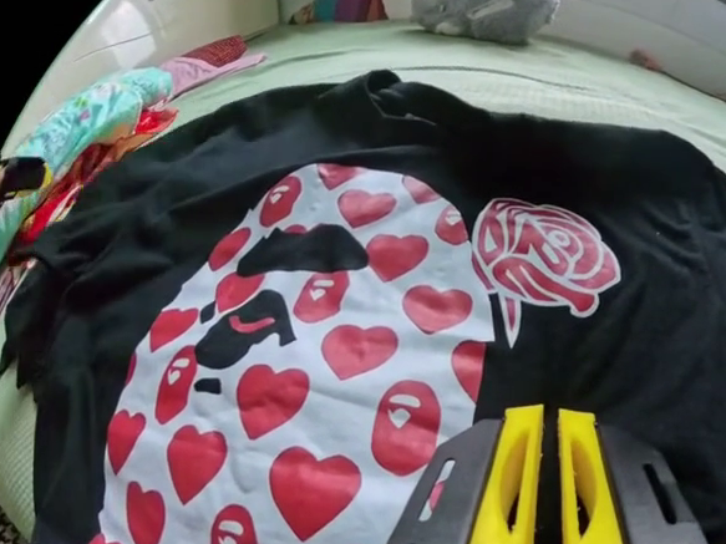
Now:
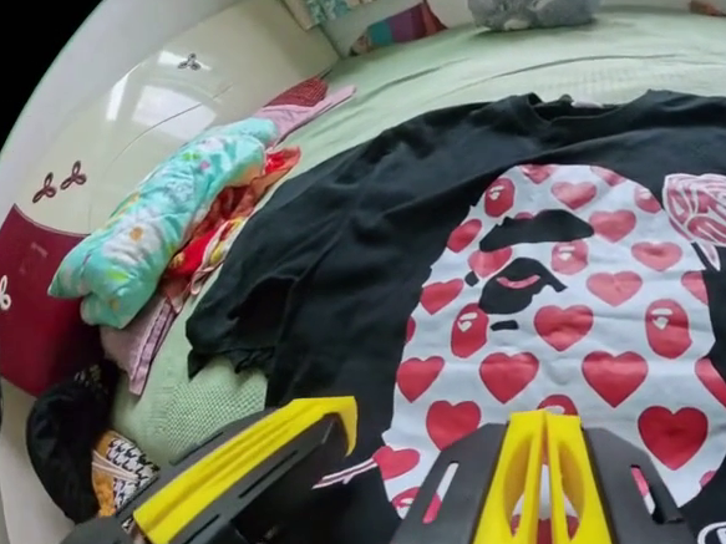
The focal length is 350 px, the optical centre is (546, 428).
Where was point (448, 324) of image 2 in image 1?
[161, 370]
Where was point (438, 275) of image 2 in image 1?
[182, 299]
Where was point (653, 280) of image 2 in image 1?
[413, 347]
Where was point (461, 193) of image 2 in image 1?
[249, 191]
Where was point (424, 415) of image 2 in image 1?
[124, 497]
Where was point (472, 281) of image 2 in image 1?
[207, 316]
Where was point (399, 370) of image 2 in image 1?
[110, 424]
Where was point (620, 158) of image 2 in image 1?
[446, 171]
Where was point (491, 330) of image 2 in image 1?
[194, 389]
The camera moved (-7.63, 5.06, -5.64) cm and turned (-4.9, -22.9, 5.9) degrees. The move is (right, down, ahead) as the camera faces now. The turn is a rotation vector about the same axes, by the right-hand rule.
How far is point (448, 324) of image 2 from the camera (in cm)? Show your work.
In image 1: (161, 370)
Lens distortion: too large to triangulate
Depth: about 24.0 cm
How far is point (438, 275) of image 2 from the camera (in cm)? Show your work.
In image 1: (182, 299)
Lens distortion: too large to triangulate
Depth: about 26.1 cm
